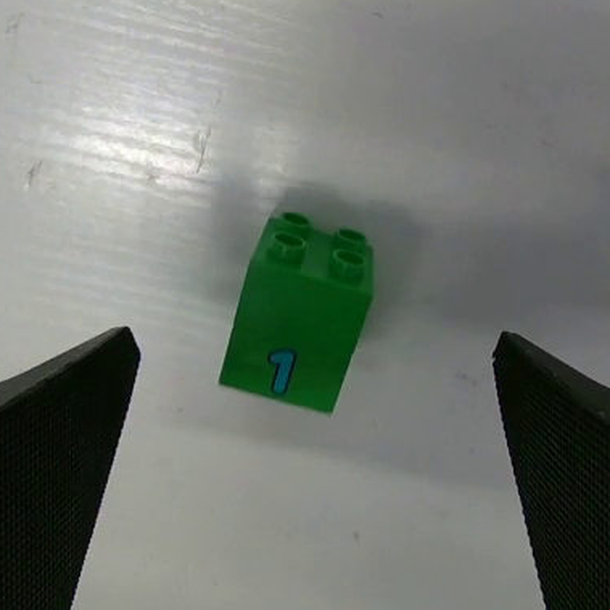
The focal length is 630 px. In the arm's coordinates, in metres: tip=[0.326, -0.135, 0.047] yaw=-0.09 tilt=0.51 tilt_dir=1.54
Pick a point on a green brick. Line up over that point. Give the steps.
Green brick: pixel (300, 313)
Going straight down, the gripper lands at: (314, 330)
Error right in the image ≈ -0.003 m
Error up in the image ≈ 0.005 m
Image right, in the arm's axes = (cos(yaw), sin(yaw)) = (cos(-0.09), sin(-0.09)) = (0.996, -0.090)
Image up, in the arm's axes = (-sin(yaw), cos(yaw)) = (0.090, 0.996)
Move = error right × image right + error up × image up = -0.003 × (0.996, -0.090) + 0.005 × (0.090, 0.996) = (-0.003, 0.005) m
New position = tip + move = (0.326, -0.135) + (-0.003, 0.005) = (0.323, -0.130) m
Distance to move = √((-0.003)² + 0.005²) = 0.006 m
Lined up before moving (within 0.02 m)? 0.006 < 0.02, so yes
